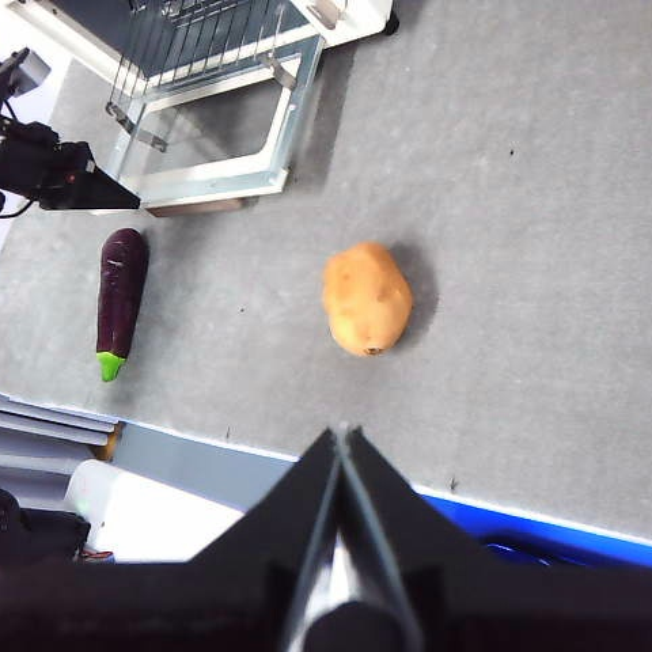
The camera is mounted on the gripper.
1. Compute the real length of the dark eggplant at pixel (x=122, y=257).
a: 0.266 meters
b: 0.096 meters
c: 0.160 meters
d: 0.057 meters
c
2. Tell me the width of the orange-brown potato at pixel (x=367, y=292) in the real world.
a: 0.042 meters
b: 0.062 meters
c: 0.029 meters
b
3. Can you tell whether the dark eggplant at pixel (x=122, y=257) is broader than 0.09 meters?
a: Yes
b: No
b
